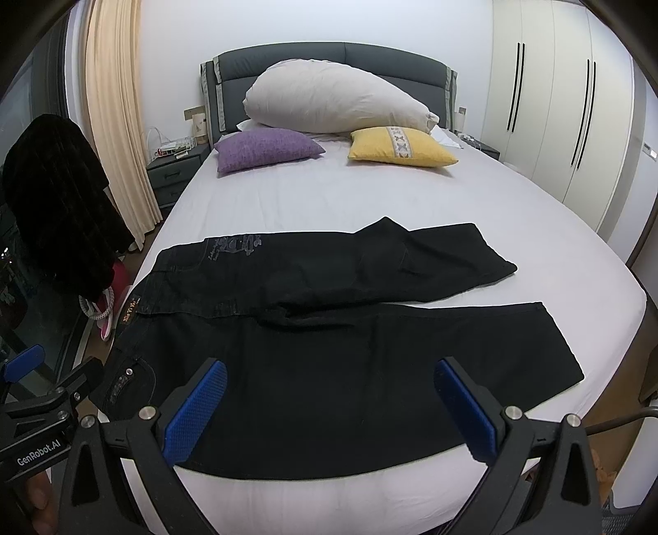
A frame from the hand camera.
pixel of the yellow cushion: (399, 146)
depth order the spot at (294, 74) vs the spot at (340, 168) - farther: the spot at (294, 74)
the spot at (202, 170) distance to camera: 34.6 inches
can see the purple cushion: yes
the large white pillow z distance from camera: 40.6 inches
